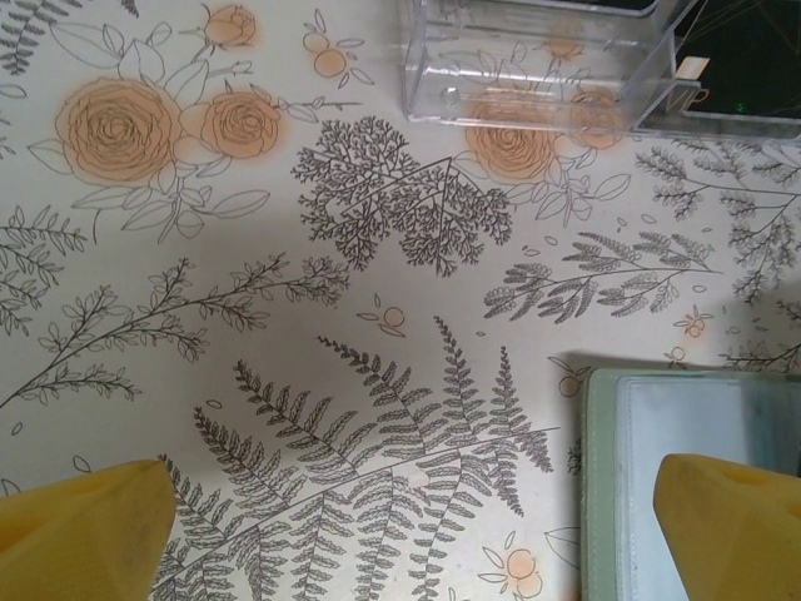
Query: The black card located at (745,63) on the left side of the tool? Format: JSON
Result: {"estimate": false}
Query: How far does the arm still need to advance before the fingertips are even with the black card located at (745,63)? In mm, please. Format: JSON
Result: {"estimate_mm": 145}
